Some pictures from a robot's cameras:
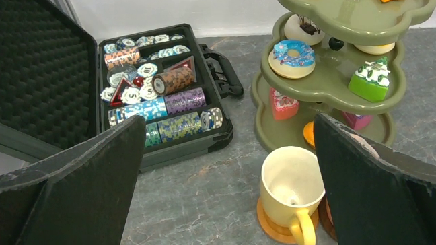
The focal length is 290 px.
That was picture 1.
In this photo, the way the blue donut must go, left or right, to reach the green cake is right.
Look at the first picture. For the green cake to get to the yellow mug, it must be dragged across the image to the left.
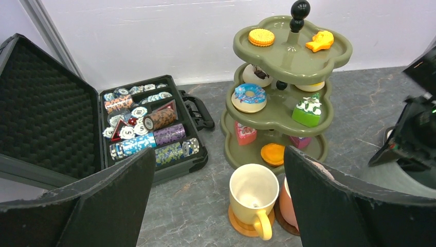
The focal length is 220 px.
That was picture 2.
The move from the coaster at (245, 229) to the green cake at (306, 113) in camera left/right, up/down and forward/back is 110 millimeters to the right, 213 millimeters up and 5 millimeters back.
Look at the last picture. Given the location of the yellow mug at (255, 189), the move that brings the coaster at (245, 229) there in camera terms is 18 millimeters to the right, 72 millimeters up and 7 millimeters forward.
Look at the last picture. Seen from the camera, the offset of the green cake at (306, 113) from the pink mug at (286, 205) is 46 millimeters to the right, 156 millimeters up and 33 millimeters forward.
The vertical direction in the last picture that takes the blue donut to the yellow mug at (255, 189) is down.
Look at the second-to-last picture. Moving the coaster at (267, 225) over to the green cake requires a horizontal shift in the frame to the right.
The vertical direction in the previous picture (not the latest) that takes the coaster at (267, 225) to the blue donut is up.
